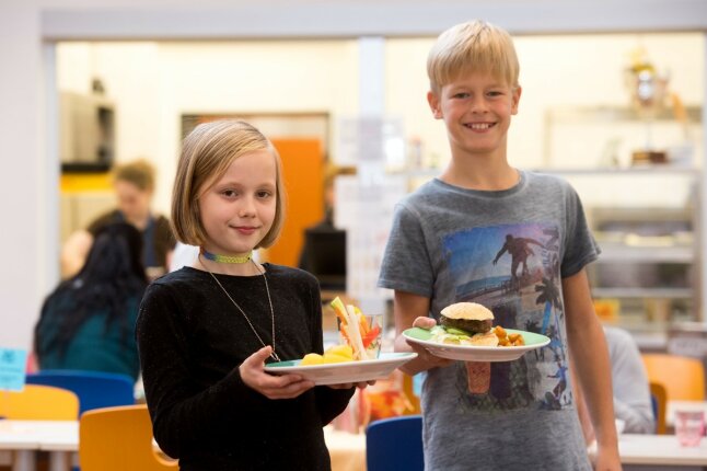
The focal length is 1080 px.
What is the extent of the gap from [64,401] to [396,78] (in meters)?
3.13

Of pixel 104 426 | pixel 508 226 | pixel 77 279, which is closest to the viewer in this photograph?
pixel 508 226

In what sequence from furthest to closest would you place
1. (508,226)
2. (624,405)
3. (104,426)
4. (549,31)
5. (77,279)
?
1. (549,31)
2. (77,279)
3. (624,405)
4. (104,426)
5. (508,226)

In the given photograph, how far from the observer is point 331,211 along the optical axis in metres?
6.19

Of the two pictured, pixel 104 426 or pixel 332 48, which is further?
pixel 332 48

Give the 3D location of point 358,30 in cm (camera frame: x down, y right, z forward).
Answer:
(-110, 3, 582)

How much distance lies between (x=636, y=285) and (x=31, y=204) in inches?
137

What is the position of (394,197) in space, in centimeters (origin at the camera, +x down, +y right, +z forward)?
(-21, 22, 590)

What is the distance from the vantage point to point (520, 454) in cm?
187

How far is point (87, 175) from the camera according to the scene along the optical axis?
714cm

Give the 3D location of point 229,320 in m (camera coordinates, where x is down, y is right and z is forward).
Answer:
(0.13, -0.19, 1.67)

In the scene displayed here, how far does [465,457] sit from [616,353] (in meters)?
1.93

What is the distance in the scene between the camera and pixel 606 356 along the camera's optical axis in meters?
2.04

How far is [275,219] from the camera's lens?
1.81m

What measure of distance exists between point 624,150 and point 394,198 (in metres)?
2.47

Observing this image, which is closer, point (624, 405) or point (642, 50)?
point (624, 405)

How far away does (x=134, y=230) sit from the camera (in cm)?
442

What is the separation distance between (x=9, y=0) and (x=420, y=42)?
228 cm

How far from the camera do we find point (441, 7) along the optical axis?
5750mm

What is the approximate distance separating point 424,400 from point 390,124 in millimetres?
4015

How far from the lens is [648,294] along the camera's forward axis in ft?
20.7

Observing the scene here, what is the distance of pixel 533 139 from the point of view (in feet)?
25.8

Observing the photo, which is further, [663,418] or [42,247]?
[42,247]
